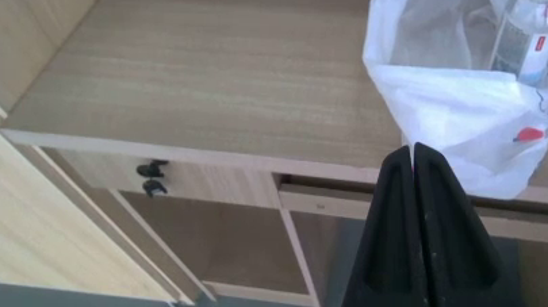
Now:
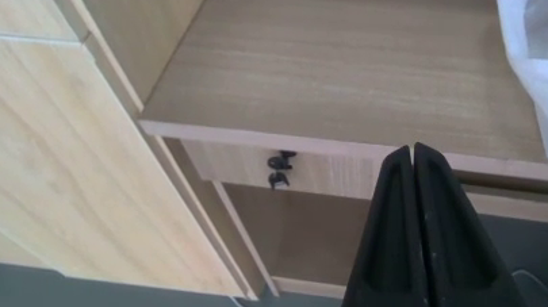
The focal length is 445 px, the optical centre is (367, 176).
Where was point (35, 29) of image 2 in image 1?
out of view
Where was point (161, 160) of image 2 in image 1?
[42, 168]
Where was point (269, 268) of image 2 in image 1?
[198, 273]
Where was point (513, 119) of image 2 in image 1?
[378, 125]
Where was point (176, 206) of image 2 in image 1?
[73, 213]
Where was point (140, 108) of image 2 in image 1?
[3, 117]
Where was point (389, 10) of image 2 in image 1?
[277, 14]
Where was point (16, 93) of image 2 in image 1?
out of view
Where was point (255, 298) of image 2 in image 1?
[190, 302]
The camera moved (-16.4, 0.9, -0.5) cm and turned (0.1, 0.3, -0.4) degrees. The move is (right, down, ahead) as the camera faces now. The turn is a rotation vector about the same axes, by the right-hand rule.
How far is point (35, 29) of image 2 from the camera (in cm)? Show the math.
In image 1: out of view, so can't triangulate
Depth ~ 42.2 cm
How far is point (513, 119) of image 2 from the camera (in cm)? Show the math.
In image 1: (378, 125)
Lens distortion: small
Without the rotation = (378, 125) rotated by (-0.1, -0.3, 0.4) degrees = (376, 126)
Disparity in x = 376 - 513 = -137 px
Pixels from centre = 376 - 367 = 9 px
Depth = (focal length * move right - pixels from centre * move ahead) / disparity = (445 * (-16.4) - 9 * (-0.5)) / (-137) = (-7298 - (-4.5)) / (-137) = -7293.5 / (-137) = 53.2 cm
